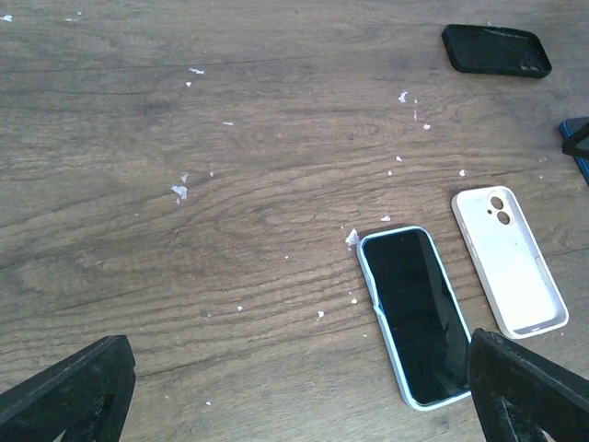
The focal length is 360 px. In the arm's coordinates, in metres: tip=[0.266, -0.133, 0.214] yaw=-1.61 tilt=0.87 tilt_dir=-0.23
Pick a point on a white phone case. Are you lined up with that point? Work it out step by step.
White phone case: at (525, 298)
Where the gripper would land if lowered vertically: (244, 372)
Gap right in the image ≈ 0.272 m
Gap up in the image ≈ 0.066 m
Image right, in the arm's axes = (cos(yaw), sin(yaw)) = (cos(-1.61), sin(-1.61)) = (-0.039, -0.999)
Image up, in the arm's axes = (-sin(yaw), cos(yaw)) = (0.999, -0.039)
Move = gap right * image right + gap up * image up = 0.272 * (-0.039, -0.999) + 0.066 * (0.999, -0.039) = (0.055, -0.274) m
New position = tip + move = (0.266, -0.133) + (0.055, -0.274) = (0.321, -0.407) m
Distance to move = sqrt(0.055^2 + (-0.274)^2) = 0.279 m
Lined up (within 0.02 m)? 0.279 >= 0.02, so no
